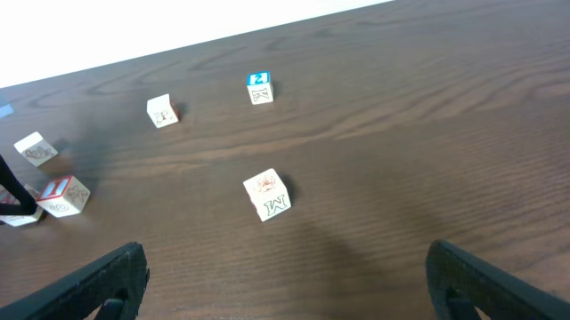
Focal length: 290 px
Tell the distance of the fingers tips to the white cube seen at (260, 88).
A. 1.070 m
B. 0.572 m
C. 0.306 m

C

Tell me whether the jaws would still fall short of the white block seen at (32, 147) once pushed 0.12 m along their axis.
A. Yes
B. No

A

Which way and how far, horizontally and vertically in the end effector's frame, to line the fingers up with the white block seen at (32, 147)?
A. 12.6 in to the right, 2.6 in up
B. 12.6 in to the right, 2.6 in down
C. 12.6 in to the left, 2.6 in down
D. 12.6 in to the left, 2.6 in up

C

